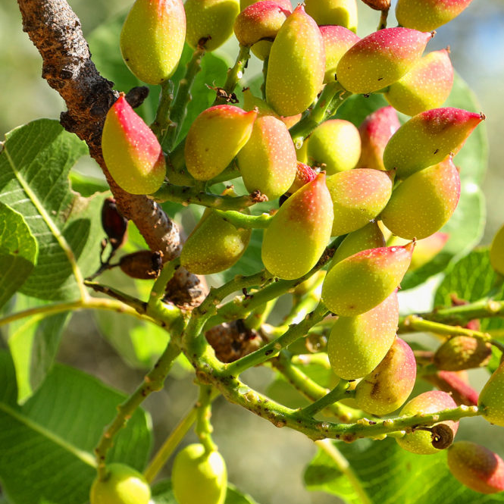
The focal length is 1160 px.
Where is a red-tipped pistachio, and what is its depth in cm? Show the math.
Location: (295, 64)
Endpoints: (287, 115), (303, 6)
Size in pixels = sqrt((303 - 287)^2 + (115 - 6)^2) = 110 px
Actual size ≈ 2.2 cm
Depth = focal length * actual size / size in pixels = 1160 * 2.2 / 110 = 23.2 cm
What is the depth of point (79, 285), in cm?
31.7
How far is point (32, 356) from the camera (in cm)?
33.8
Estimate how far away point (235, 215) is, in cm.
23.4
